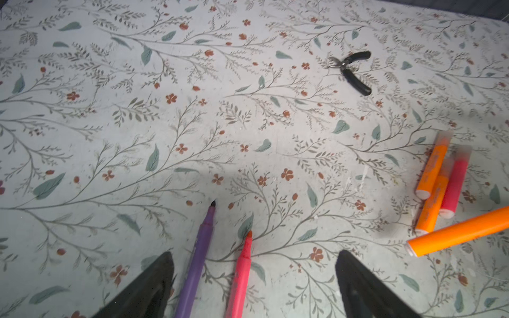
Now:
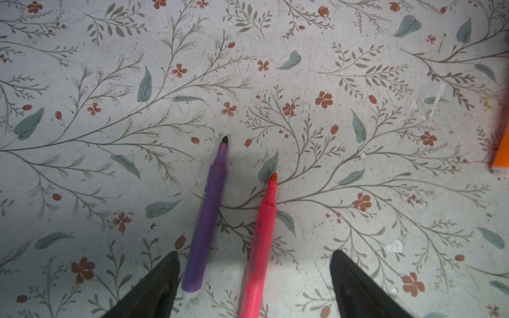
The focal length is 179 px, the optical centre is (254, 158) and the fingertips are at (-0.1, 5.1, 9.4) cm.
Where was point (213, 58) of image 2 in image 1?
[207, 141]
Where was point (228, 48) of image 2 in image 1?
[219, 134]
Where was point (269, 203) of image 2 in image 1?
[246, 256]
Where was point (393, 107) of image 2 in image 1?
[335, 181]
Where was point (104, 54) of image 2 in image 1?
[123, 133]
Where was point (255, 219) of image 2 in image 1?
[233, 270]
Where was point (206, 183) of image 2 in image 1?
[196, 239]
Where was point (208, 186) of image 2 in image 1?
[197, 242]
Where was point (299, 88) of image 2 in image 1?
[270, 165]
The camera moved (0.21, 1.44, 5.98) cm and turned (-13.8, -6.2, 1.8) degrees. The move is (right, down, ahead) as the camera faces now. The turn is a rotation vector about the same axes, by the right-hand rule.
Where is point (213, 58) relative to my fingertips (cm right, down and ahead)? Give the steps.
Same point in image 1: (207, 141)
Lens distortion: small, but non-square pixels can throw off triangulation
Depth ≈ 18.0 cm
Right of the camera ≈ -4.2 cm
Down from the camera ≈ -9.4 cm
Offset = (right, down, depth) − fingertips = (-4.2, -9.4, 18.0) − (-0.1, 5.1, 9.4) = (-4.1, -14.5, 8.6) cm
If I closed now, would that point be between the fingertips? no
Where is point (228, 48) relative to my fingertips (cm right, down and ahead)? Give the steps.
Same point in image 1: (219, 134)
Lens distortion: small, but non-square pixels can throw off triangulation
Depth ≈ 18.2 cm
Right of the camera ≈ -2.7 cm
Down from the camera ≈ -10.5 cm
Offset = (right, down, depth) − fingertips = (-2.7, -10.5, 18.2) − (-0.1, 5.1, 9.4) = (-2.6, -15.6, 8.8) cm
If I closed now, would that point be between the fingertips? no
